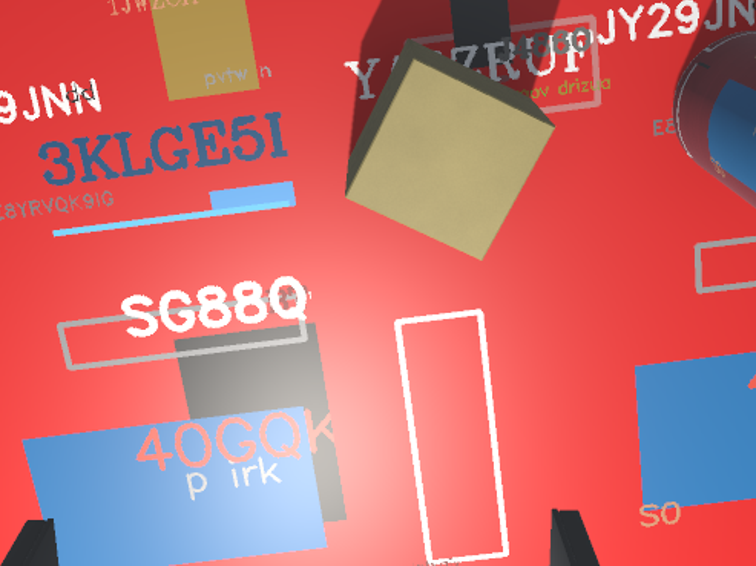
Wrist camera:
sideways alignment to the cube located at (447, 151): Right 1.7 in
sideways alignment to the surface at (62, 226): Left 5.1 in
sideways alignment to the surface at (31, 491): Left 6.2 in
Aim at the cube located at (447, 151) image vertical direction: Up
